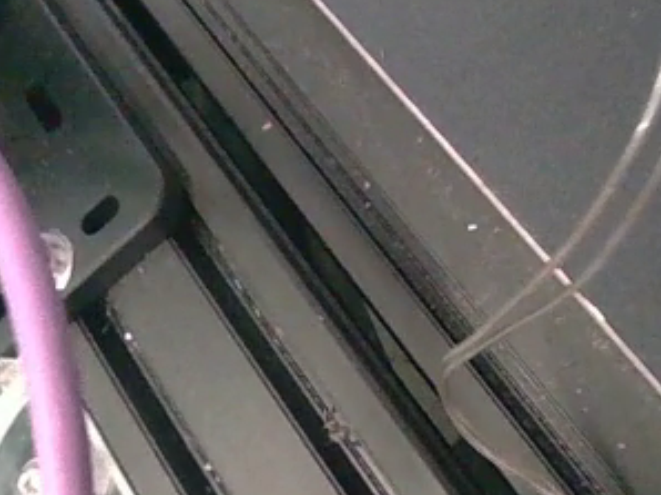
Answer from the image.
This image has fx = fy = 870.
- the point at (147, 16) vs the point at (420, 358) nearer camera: The point at (420, 358).
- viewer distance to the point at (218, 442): 19 cm.
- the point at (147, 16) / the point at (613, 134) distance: 13 cm.
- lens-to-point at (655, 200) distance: 17 cm.
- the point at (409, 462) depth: 17 cm.
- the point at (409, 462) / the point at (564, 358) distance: 4 cm.
